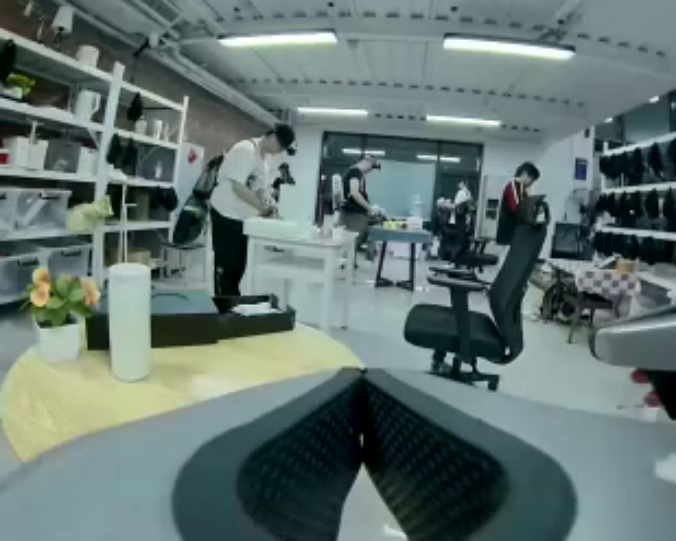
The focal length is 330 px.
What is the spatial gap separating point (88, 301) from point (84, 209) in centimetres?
245.6

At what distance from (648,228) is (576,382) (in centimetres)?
186.4

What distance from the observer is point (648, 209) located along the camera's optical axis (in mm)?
2279

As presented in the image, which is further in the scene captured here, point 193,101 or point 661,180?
point 193,101

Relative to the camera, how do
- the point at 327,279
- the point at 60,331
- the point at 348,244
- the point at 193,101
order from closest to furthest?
the point at 60,331 → the point at 327,279 → the point at 348,244 → the point at 193,101

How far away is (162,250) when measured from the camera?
3373mm

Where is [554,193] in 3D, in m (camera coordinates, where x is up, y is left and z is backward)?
(1.153, -3.564, -4.696)

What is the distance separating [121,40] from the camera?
2620mm

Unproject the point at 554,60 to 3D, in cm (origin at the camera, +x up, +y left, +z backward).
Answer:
(233.2, -251.2, -285.2)

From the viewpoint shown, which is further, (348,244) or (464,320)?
(348,244)

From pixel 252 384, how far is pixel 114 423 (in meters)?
0.215

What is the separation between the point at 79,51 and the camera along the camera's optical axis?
190.6cm

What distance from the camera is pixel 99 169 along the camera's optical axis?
2.353 metres

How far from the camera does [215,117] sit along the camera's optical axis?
467.0cm

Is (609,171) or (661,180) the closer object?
(661,180)

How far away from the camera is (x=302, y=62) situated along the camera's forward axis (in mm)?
3962

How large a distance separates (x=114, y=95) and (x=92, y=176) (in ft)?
2.352

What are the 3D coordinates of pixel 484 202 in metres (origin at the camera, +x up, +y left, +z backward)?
(1.026, -2.324, -4.853)

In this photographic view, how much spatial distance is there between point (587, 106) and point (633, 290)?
11.243ft

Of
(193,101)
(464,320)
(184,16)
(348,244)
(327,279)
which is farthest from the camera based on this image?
(193,101)

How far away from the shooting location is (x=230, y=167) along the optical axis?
2.221 m

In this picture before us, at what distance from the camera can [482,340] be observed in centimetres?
149.1

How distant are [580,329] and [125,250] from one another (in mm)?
4385
